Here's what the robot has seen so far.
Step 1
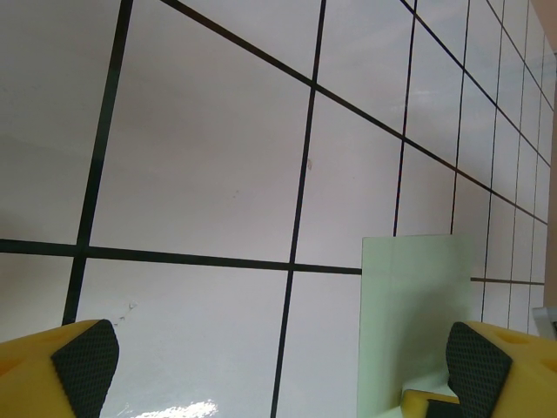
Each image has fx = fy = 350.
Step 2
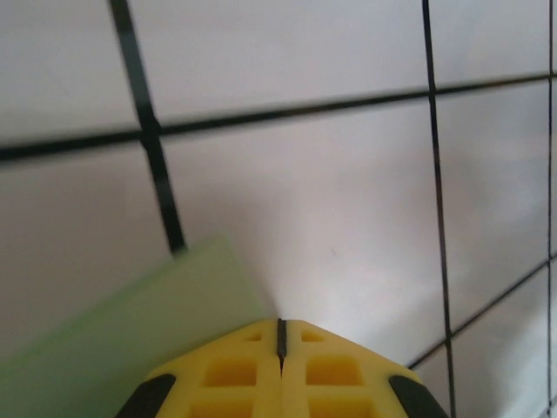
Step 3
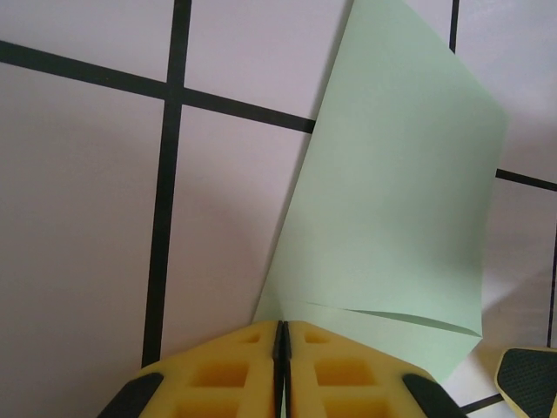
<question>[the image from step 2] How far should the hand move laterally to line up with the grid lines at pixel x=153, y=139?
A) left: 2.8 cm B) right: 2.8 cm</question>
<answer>A)</answer>
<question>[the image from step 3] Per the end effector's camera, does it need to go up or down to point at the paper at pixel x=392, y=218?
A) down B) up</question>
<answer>B)</answer>
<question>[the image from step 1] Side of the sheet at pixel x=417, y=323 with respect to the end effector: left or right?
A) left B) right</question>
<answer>B)</answer>
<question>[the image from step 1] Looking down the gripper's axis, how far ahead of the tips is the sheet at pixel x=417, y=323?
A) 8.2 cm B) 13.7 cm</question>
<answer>B)</answer>
